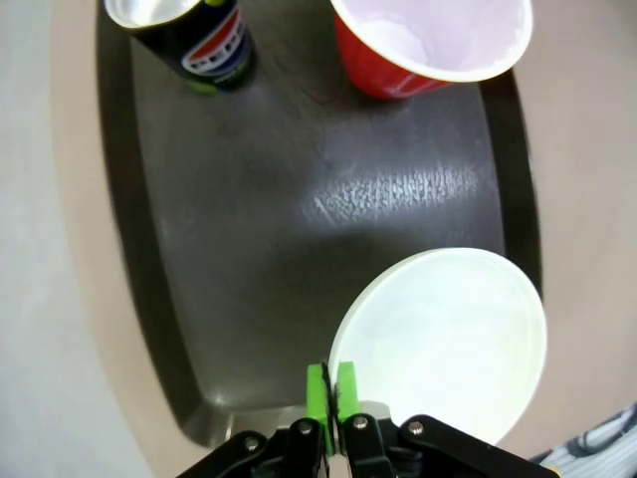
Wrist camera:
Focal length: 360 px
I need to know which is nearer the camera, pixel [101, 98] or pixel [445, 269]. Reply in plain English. Pixel [445, 269] is the nearer one.
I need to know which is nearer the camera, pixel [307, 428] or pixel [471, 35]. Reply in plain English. Pixel [307, 428] is the nearer one.
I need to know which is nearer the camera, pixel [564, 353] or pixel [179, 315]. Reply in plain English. Pixel [179, 315] is the nearer one.
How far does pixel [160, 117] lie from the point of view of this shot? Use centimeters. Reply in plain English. Estimated at 22.1 centimeters.
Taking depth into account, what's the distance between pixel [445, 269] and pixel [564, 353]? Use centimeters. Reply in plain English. Roughly 26.6 centimeters.
